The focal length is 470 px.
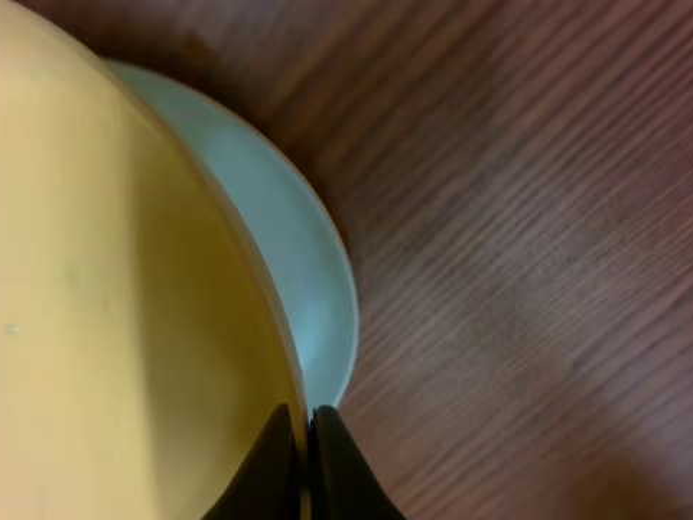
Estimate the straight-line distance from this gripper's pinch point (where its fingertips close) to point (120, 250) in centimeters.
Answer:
6.1

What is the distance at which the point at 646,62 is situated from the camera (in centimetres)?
15.4

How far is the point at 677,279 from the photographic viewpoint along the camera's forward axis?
191mm

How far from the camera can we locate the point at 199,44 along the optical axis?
0.142m

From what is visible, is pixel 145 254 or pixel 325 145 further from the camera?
pixel 325 145

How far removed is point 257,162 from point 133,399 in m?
0.082

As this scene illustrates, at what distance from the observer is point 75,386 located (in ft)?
0.408

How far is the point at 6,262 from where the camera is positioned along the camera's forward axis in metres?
0.114

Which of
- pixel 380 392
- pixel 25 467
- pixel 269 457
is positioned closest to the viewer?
pixel 269 457

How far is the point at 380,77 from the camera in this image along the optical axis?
15.0cm

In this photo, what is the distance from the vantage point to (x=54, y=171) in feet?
0.337

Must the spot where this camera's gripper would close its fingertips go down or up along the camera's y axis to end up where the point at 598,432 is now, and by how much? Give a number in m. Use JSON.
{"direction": "down", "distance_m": 0.045}

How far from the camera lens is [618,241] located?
0.182 meters

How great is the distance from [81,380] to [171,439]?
0.103ft

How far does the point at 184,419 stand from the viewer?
0.115m

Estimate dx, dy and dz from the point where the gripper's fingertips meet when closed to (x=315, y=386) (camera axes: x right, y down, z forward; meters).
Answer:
(-0.004, 0.017, 0.097)

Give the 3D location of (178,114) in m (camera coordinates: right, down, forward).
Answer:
(-0.055, -0.047, 0.147)

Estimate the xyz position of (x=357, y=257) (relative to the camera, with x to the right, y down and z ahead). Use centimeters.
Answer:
(0.4, -0.1, 17.7)

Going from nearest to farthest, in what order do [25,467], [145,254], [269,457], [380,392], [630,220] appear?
[269,457], [145,254], [25,467], [630,220], [380,392]

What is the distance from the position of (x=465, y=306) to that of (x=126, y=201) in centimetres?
13.4

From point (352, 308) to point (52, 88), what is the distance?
0.392 feet

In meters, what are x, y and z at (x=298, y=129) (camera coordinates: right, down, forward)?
(-0.016, -0.044, 0.155)

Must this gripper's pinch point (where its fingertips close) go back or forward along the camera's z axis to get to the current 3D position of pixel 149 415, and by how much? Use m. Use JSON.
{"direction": "forward", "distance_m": 0.024}

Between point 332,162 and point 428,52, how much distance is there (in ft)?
0.148

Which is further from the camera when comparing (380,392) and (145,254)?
(380,392)

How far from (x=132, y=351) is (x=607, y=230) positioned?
167 millimetres
